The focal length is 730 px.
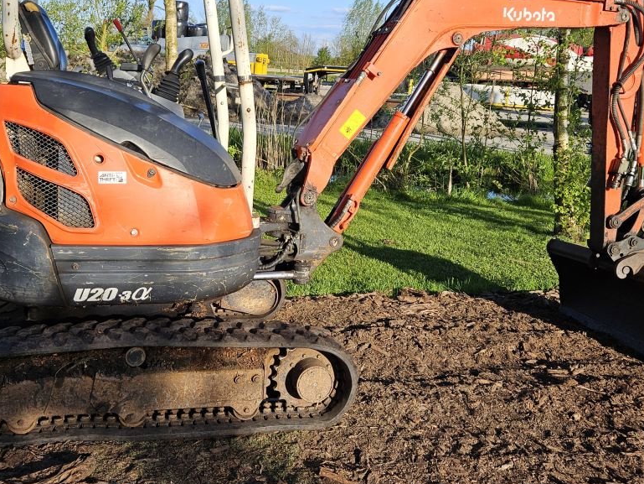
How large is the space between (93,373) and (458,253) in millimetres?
5224

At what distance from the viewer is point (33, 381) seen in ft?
11.7

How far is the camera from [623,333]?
5480 mm

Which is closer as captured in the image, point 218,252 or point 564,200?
point 218,252

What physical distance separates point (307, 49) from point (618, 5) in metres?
45.3

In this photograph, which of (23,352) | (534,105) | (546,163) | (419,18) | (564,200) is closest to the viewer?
(23,352)

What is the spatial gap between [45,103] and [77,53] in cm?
1266

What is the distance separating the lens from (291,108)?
15.8 meters

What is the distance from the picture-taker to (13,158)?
335cm

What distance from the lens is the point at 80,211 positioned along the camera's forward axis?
340 cm

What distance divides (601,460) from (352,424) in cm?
126

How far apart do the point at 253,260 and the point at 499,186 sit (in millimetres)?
9505

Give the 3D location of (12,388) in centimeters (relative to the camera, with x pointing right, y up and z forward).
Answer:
(-150, -71, 354)

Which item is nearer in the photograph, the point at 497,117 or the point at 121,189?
the point at 121,189

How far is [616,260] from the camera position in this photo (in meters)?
5.41

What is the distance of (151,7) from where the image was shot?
45.7 feet

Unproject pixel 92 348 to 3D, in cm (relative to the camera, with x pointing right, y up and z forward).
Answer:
(-108, -50, 343)

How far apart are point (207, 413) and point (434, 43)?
8.97ft

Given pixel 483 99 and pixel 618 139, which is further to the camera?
pixel 483 99

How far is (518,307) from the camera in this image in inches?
246

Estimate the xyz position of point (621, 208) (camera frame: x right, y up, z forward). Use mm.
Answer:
(2201, 254, 5469)

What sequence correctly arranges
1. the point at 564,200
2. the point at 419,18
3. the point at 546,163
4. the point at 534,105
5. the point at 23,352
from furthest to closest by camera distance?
1. the point at 546,163
2. the point at 534,105
3. the point at 564,200
4. the point at 419,18
5. the point at 23,352

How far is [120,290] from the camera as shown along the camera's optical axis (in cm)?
353
